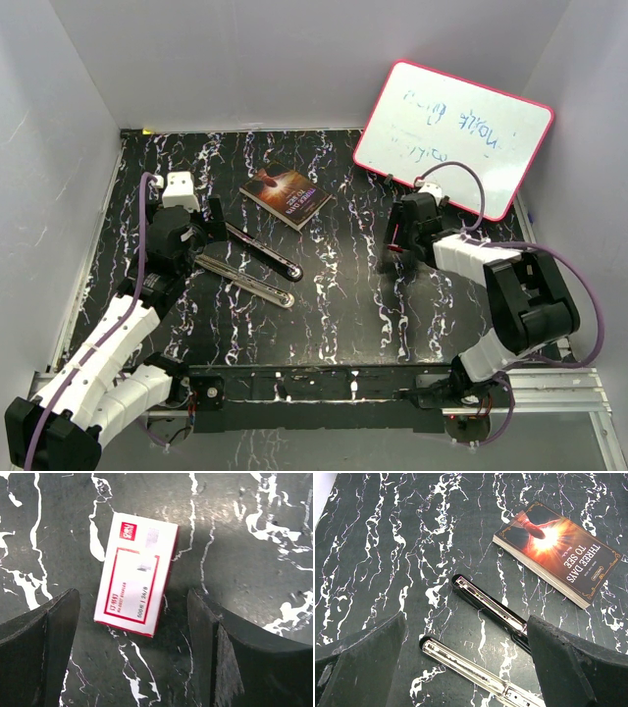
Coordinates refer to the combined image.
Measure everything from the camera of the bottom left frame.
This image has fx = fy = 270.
Operator: How far left or right of the fingertips is the closed white-and-red staple box seen at 137,574, in millimetres?
Robot: 3 mm right
Operator: how far ahead of the gripper tips is the closed white-and-red staple box seen at 137,574 along its axis
(A) 29 mm (B) 15 mm (C) 111 mm (D) 57 mm
Robot: (B) 15 mm
